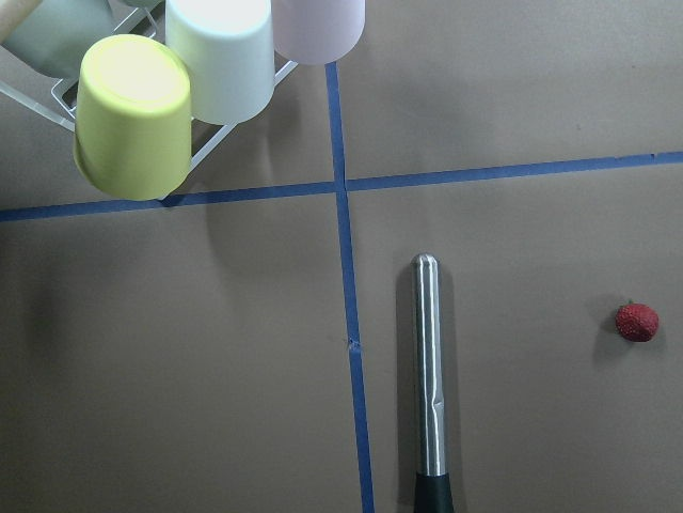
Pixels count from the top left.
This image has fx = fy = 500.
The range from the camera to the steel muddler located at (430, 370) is 39.1 centimeters.
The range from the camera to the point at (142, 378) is 41.3 centimeters.
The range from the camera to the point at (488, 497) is 40.3 centimeters.
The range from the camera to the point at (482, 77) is 42.3 centimeters.
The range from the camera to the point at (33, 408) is 41.2 centimeters.
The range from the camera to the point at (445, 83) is 42.4 centimeters.
